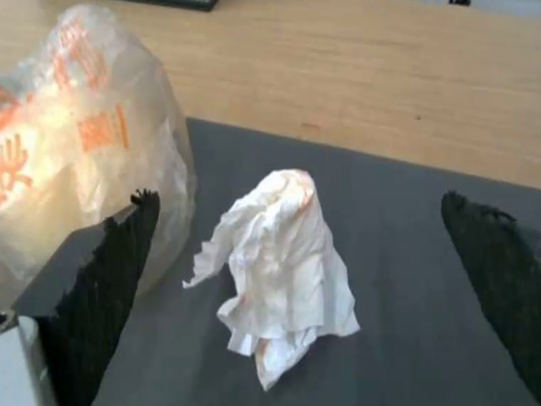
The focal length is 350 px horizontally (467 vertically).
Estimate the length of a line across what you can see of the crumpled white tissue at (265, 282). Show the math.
True size: about 5.5 cm
Opposite edges: (217, 315), (332, 239)
Apparent size = sqrt((332 - 217)^2 + (315 - 239)^2) = 138 px
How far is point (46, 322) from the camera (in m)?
0.069
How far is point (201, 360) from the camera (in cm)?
12.6
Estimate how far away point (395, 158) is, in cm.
20.6
